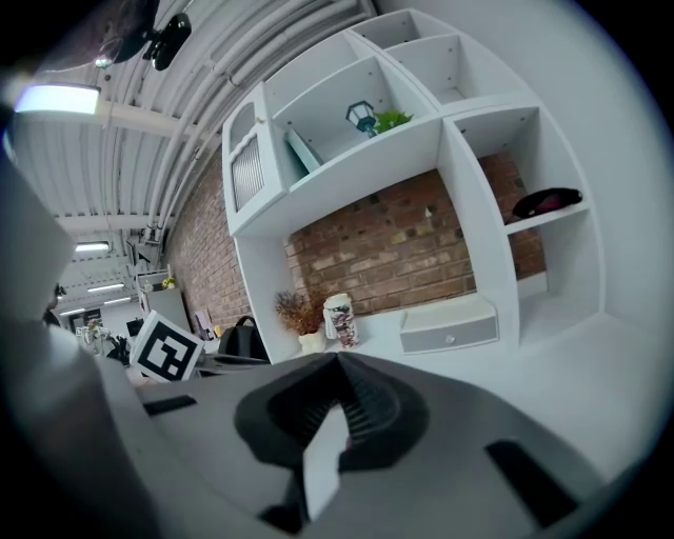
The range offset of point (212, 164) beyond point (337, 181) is seventy-five centimetres.
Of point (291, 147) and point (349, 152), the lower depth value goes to point (349, 152).
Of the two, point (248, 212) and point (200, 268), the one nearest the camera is point (248, 212).
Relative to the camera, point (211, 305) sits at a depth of one hundred thirty-one centimetres.
